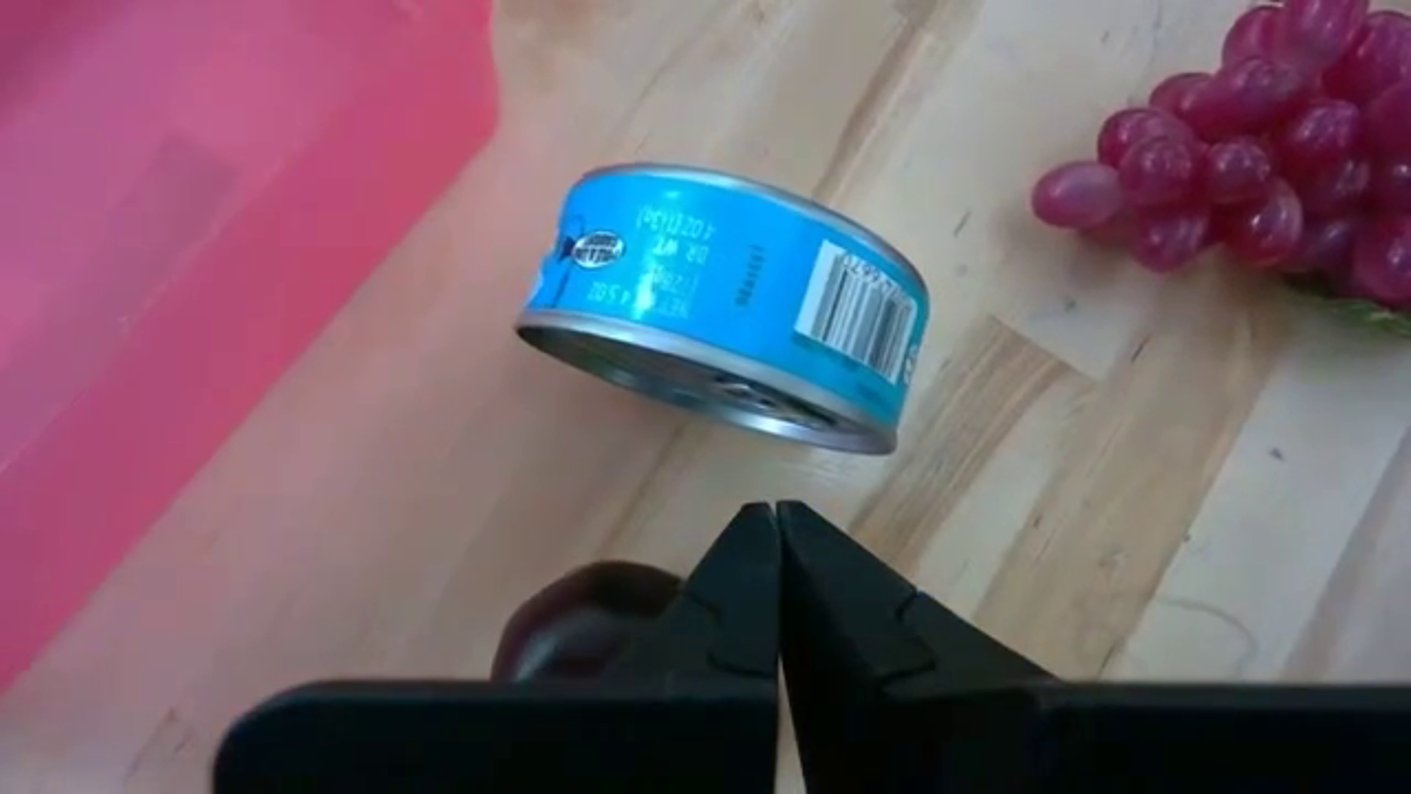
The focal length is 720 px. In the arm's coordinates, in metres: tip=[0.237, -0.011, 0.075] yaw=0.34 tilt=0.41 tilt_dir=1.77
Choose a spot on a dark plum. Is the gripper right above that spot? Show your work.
Dark plum: pixel (578, 623)
Where the gripper would land: (730, 490)
Gap right in the picture ≈ -0.037 m
Gap up in the picture ≈ -0.025 m
Picture right, in the arm's axes = (cos(yaw), sin(yaw)) = (cos(0.34), sin(0.34)) = (0.943, 0.333)
Picture up, in the arm's axes = (-sin(yaw), cos(yaw)) = (-0.333, 0.943)
Move = gap right × picture right + gap up × picture up = -0.037 × (0.943, 0.333) + (-0.025) × (-0.333, 0.943) = (-0.027, -0.036) m
Target = tip + move = (0.237, -0.011) + (-0.027, -0.036) = (0.210, -0.047) m
Length of the move = √((-0.027)² + (-0.036)²) = 0.045 m
Lined up (within 0.02 m)? 0.045 ≥ 0.02, so no
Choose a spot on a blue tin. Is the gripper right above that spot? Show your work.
Blue tin: pixel (728, 309)
Where the gripper would land: (730, 490)
Gap right in the picture ≈ -0.007 m
Gap up in the picture ≈ 0.035 m
Picture right, in the arm's axes = (cos(yaw), sin(yaw)) = (cos(0.34), sin(0.34)) = (0.943, 0.333)
Picture up, in the arm's axes = (-sin(yaw), cos(yaw)) = (-0.333, 0.943)
Move = gap right × picture right + gap up × picture up = -0.007 × (0.943, 0.333) + 0.035 × (-0.333, 0.943) = (-0.018, 0.031) m
Target = tip + move = (0.237, -0.011) + (-0.018, 0.031) = (0.219, 0.020) m
Length of the move = √((-0.018)² + 0.031²) = 0.036 m
Lined up (within 0.02 m)? 0.036 ≥ 0.02, so no
